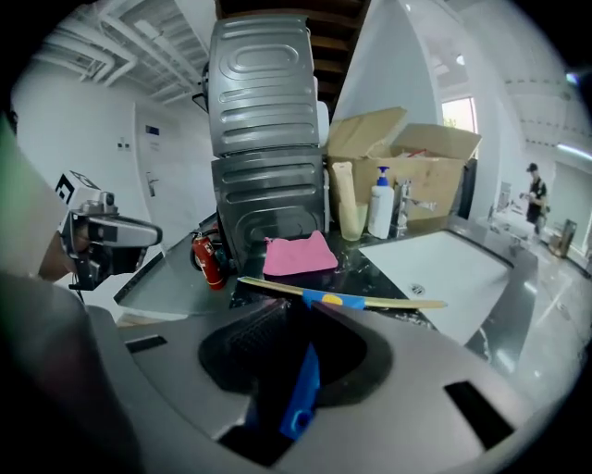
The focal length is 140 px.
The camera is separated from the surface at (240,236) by 66.8 cm.
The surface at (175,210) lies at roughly 179.7 cm from the camera.
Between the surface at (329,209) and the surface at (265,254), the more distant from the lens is the surface at (329,209).
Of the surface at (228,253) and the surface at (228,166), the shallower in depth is the surface at (228,166).
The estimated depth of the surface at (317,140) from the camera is 54.3 cm.
